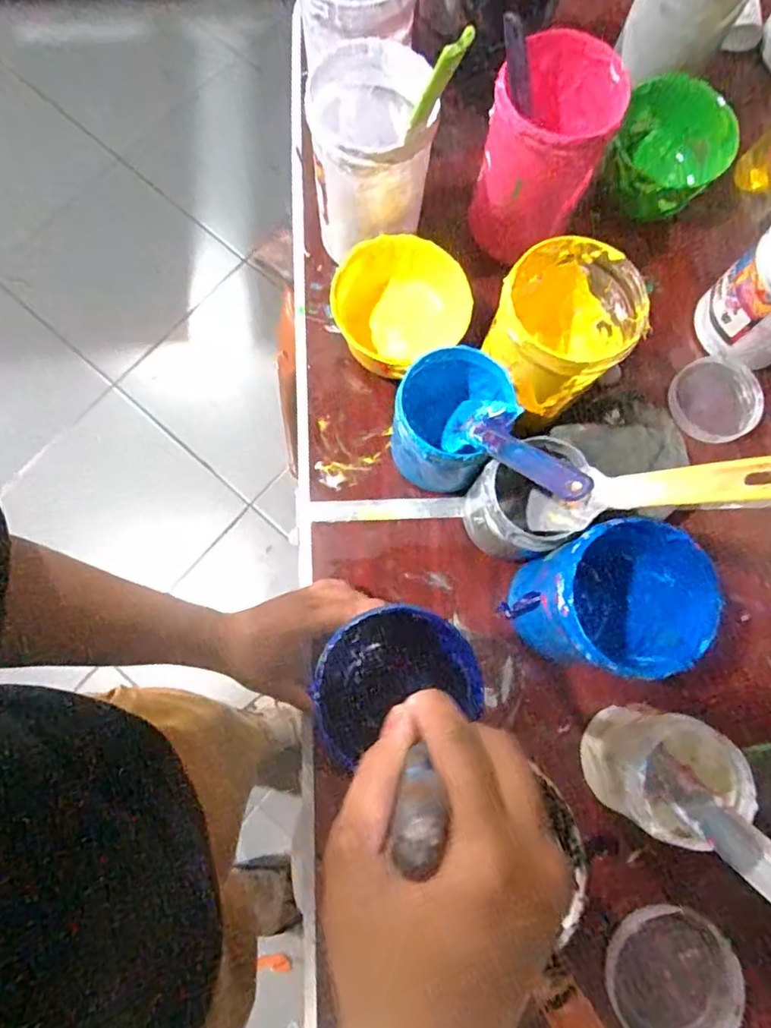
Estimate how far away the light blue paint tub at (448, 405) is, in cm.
47.7
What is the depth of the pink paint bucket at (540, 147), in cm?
49.8
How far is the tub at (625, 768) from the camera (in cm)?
42.7
